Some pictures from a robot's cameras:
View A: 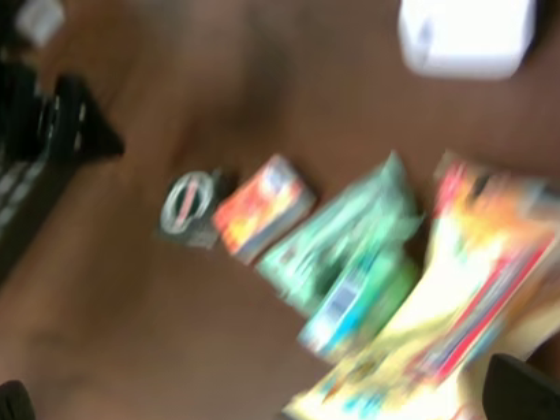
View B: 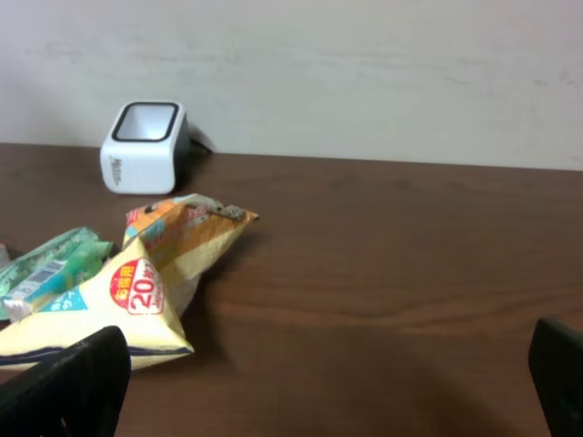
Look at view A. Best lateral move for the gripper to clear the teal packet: left.
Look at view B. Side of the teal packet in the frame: left.
